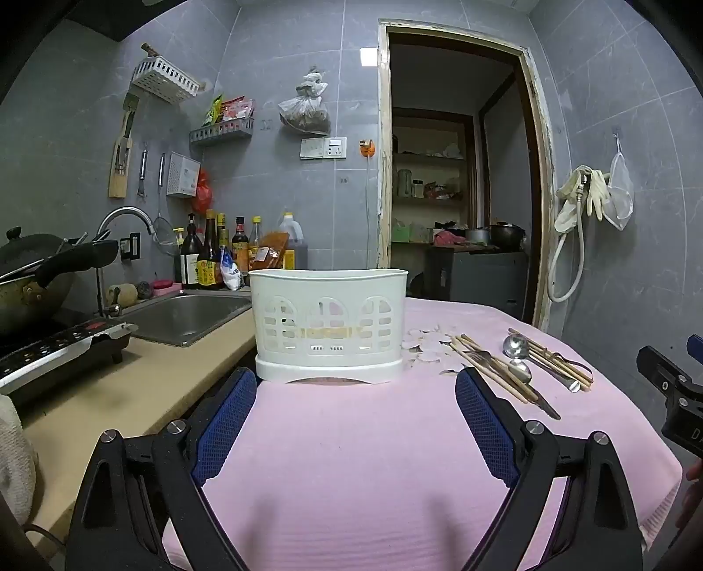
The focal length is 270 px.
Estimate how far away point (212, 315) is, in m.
0.74
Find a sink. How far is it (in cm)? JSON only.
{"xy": [185, 312], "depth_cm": 73.8}
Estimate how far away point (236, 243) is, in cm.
90.8
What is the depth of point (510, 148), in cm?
134.8
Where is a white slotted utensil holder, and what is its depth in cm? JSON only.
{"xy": [330, 325], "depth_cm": 28.8}
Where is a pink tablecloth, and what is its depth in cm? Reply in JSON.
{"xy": [352, 461], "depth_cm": 17.3}
